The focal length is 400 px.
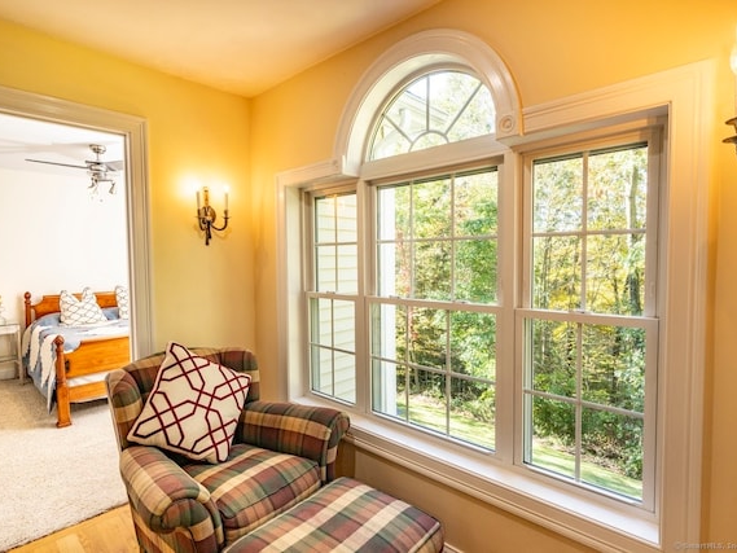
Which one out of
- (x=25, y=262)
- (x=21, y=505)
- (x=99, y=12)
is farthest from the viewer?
(x=25, y=262)

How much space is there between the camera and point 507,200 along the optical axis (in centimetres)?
166

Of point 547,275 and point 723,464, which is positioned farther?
point 547,275

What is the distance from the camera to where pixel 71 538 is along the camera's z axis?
78.8 inches

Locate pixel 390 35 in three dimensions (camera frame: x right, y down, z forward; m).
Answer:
(0.11, -1.18, 1.95)

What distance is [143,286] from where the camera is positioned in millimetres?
2285

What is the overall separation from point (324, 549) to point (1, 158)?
5226 millimetres

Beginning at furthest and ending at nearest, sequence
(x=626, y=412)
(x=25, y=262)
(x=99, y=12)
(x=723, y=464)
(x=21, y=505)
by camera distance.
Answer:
1. (x=25, y=262)
2. (x=21, y=505)
3. (x=99, y=12)
4. (x=626, y=412)
5. (x=723, y=464)

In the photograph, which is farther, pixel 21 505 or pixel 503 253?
pixel 21 505

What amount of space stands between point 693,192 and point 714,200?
0.18 feet

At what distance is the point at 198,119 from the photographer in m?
2.52

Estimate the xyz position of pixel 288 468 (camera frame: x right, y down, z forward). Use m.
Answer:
(-0.36, 0.86, 1.76)

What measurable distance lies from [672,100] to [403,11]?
1.18 meters

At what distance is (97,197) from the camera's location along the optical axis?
525cm

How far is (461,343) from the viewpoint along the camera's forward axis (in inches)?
75.1

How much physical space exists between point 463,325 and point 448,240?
16.3 inches

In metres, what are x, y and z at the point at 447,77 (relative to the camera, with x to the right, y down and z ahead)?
(0.38, -0.96, 1.92)

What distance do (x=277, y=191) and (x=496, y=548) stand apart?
2.21 meters

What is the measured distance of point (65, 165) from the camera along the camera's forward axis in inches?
173

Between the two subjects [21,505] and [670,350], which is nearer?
[670,350]

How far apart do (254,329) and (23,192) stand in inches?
163

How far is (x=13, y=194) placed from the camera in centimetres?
468

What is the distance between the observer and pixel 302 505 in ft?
5.21
